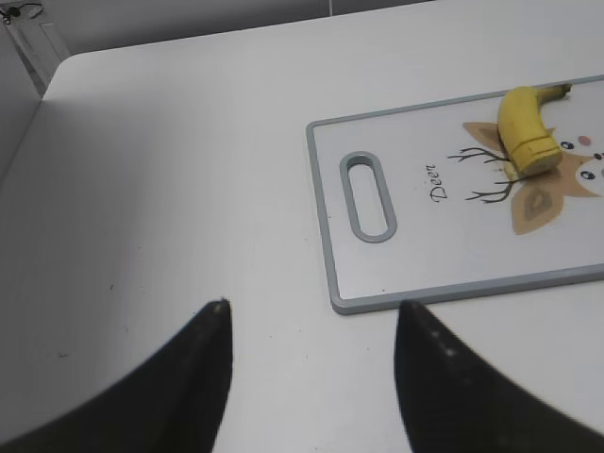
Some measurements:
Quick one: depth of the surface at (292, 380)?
13.0 in.
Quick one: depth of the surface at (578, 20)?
22.5 in.
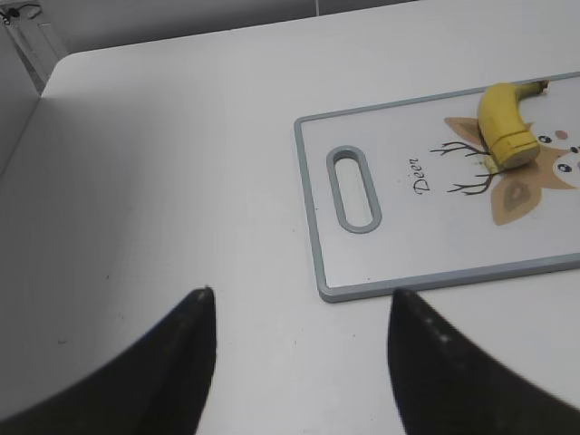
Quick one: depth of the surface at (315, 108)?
20.1 in.
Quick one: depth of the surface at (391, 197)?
16.3 in.
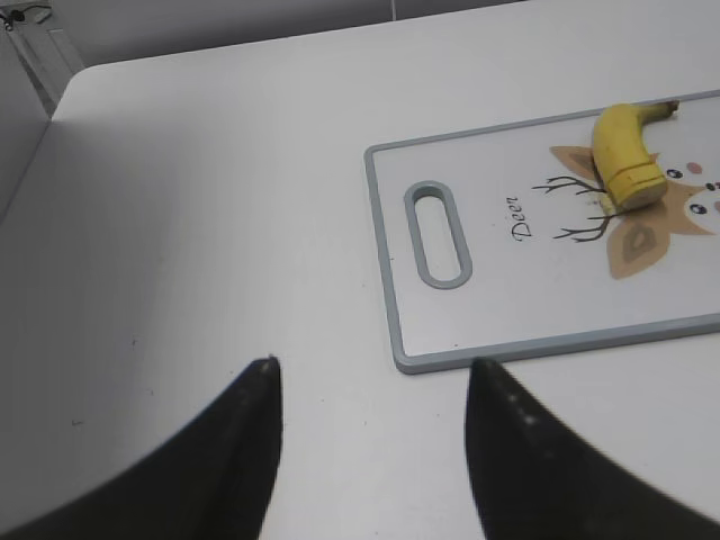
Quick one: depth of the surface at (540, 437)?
3.4 in.
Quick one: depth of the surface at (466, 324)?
14.7 in.
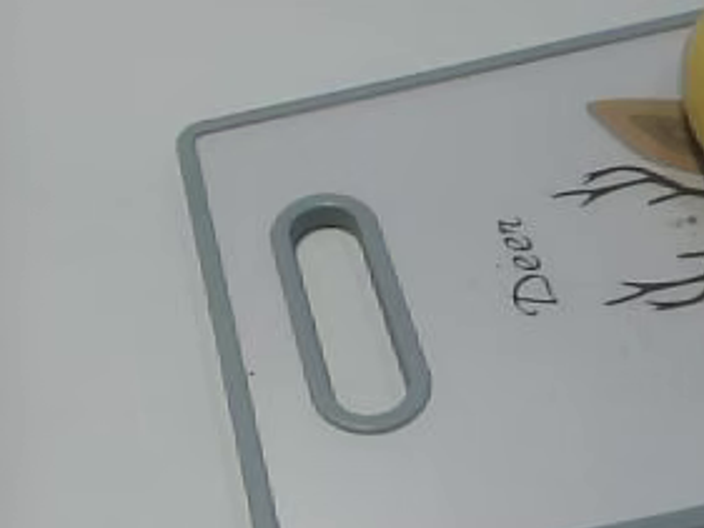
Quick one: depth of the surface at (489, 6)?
21.4 in.
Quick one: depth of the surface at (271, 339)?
16.5 in.
